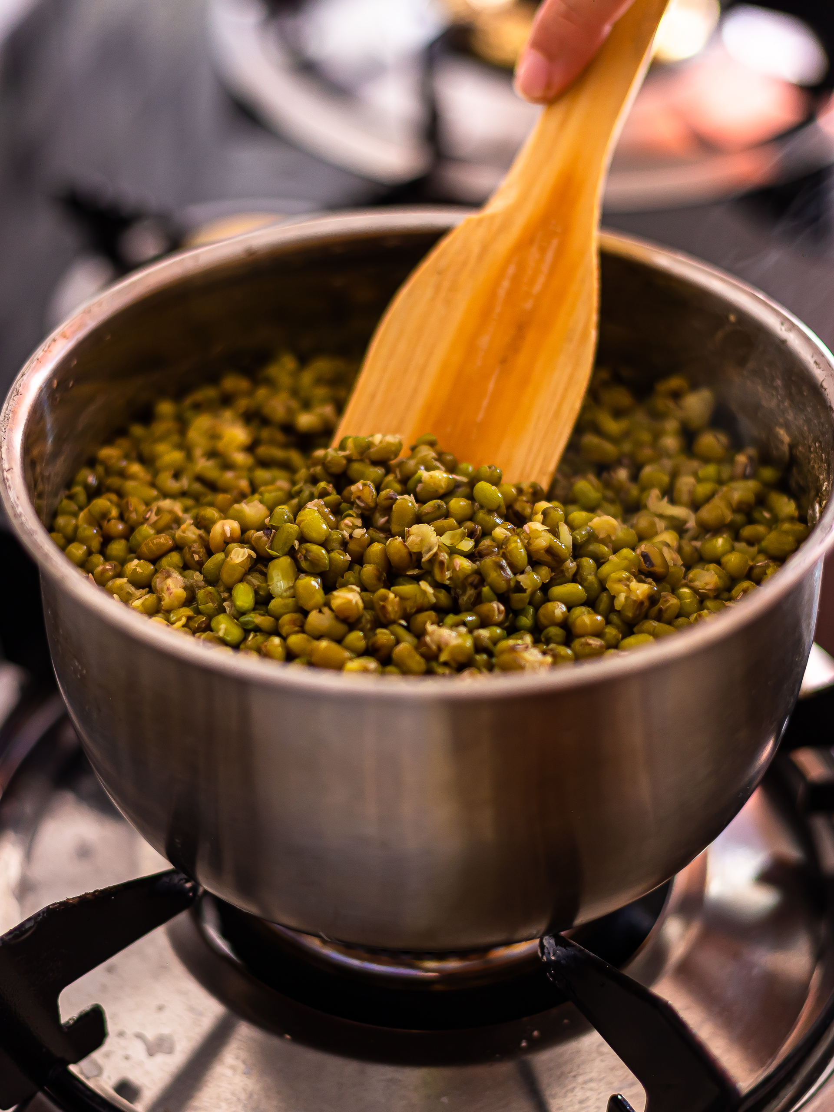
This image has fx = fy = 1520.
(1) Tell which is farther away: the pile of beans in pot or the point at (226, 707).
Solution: The pile of beans in pot.
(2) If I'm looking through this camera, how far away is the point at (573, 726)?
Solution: 0.23 m.
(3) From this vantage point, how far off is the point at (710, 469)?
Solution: 0.33 m.
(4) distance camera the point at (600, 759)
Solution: 0.24 m.
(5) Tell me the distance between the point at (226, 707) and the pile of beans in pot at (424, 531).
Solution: 0.07 m.
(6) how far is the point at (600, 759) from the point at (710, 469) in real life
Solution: 0.11 m.
